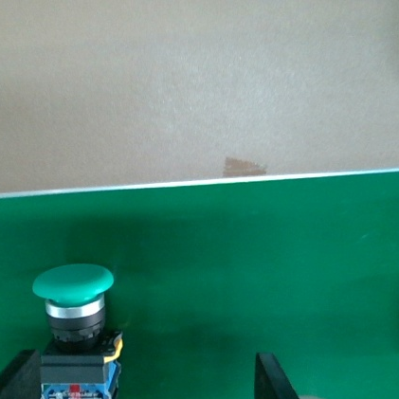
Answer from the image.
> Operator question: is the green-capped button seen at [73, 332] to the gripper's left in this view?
yes
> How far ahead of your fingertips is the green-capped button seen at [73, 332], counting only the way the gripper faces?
14 millimeters
